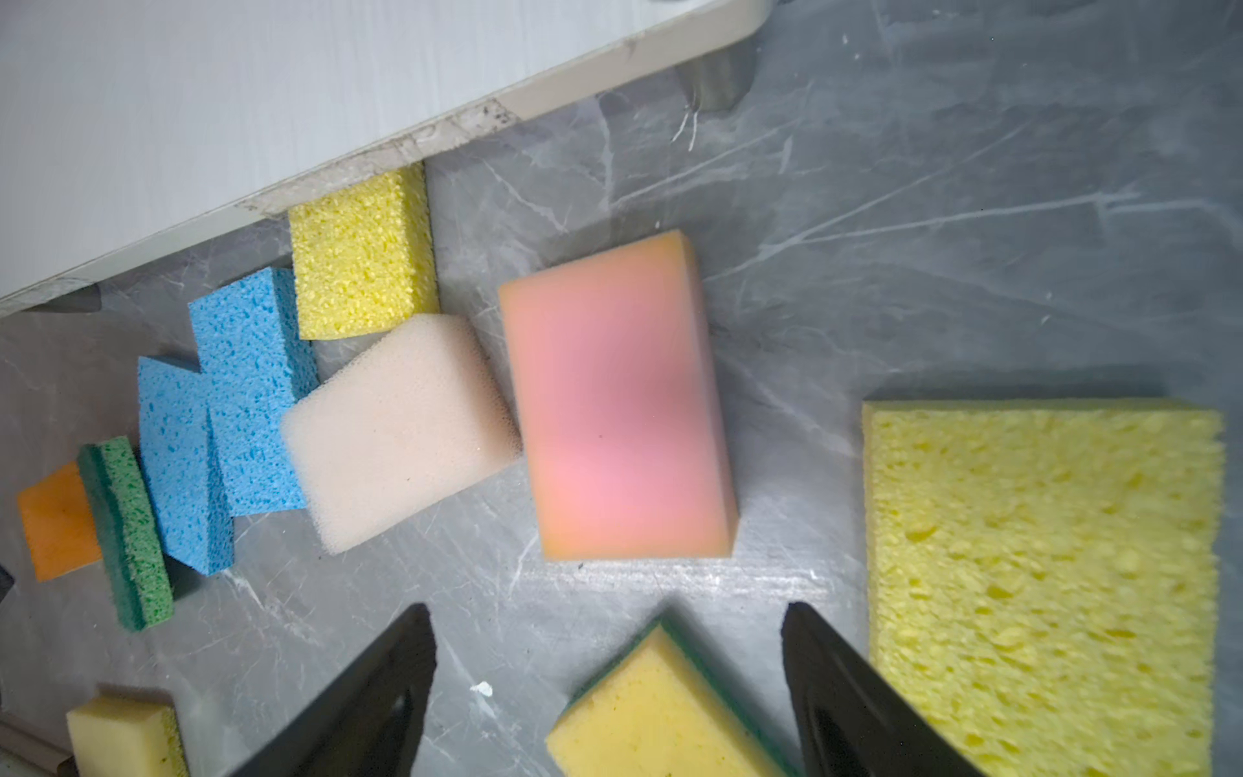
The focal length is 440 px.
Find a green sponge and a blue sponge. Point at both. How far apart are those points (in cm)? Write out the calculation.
Green sponge: pixel (118, 500), depth ≈ 27.7 cm
Blue sponge: pixel (256, 360), depth ≈ 23.8 cm
Offset across the image ≈ 14.5 cm
Depth offset = 27.7 - 23.8 = 3.9 cm
Distance = sqrt(offset across the image^2 + depth offset^2) = sqrt(14.5^2 + 3.9^2) = 15.0 cm
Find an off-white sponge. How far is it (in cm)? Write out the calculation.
Pixel: (403, 430)
Edge pixels: (356, 359), (432, 503)
Span in pixels = sqrt((432 - 356)^2 + (503 - 359)^2) = 163 px
Physical span ≈ 7.0 cm
Depth = focal length * physical span / span in pixels = 440 * 7.0 / 163 = 18.9 cm
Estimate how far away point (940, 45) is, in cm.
13.4
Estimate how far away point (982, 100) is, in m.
0.132
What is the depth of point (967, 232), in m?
0.136
